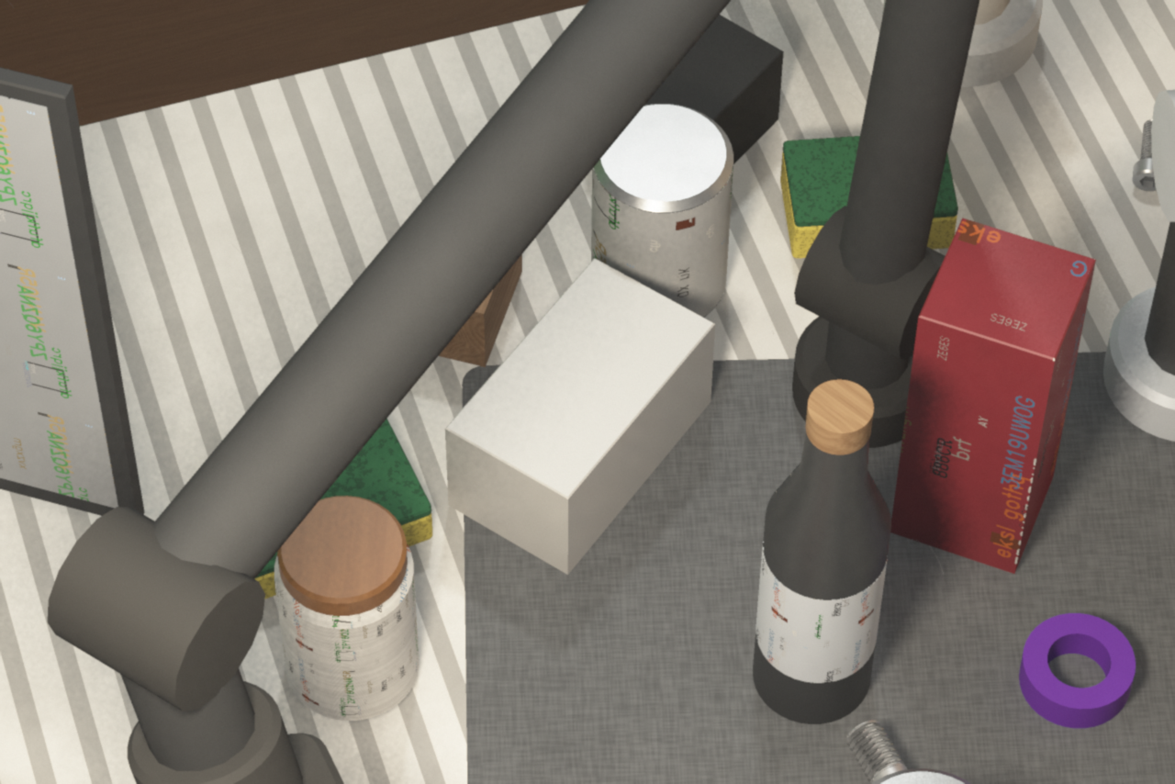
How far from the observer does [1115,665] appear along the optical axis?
178.1 cm

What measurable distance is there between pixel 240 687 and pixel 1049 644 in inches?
20.75

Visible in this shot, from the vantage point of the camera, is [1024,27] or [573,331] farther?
[1024,27]

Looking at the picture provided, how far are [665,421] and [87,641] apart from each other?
53.4 cm

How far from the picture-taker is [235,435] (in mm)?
1390

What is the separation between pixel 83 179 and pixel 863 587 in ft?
1.426

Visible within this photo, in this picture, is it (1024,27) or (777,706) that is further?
(1024,27)

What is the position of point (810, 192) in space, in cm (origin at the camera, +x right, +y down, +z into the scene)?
(12.1, -10.9, 194.0)

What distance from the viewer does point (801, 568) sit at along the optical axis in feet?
5.486

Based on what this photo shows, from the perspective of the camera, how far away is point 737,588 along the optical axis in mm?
1829

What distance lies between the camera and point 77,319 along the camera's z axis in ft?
5.158

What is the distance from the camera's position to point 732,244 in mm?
1962

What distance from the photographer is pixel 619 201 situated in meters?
1.844

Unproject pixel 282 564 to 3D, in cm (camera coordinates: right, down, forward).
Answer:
(-14.6, 8.3, 170.3)

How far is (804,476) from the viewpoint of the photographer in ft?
5.398

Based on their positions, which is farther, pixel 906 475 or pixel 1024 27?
pixel 1024 27

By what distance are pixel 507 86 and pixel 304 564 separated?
424 mm

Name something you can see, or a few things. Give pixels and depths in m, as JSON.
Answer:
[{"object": "box", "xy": [989, 393], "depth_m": 1.724}, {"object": "jar", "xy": [348, 610], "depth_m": 1.697}]
